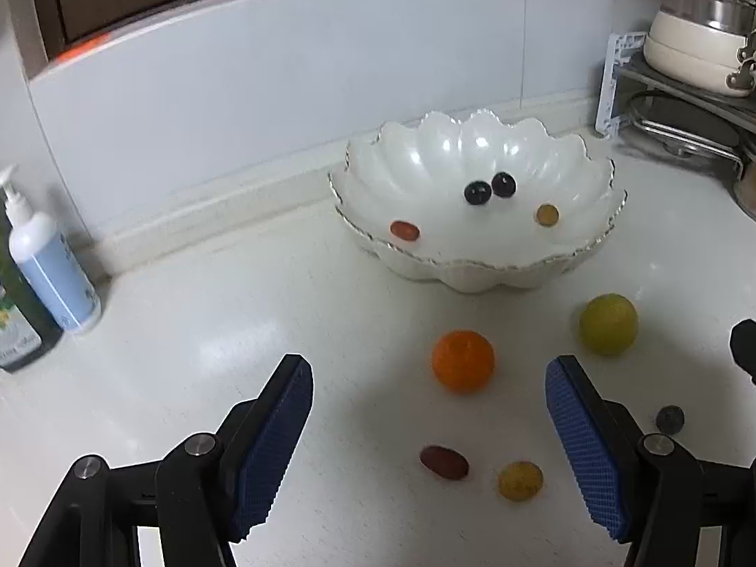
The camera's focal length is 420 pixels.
Is this statement true or false: the small yellow fruit at column 607, row 323 is not to the left of the orange fruit at column 461, row 360?
true
If you rotated the image a half turn, which side of the orange fruit at column 461, row 360 would the small yellow fruit at column 607, row 323 be on, right or left?
left
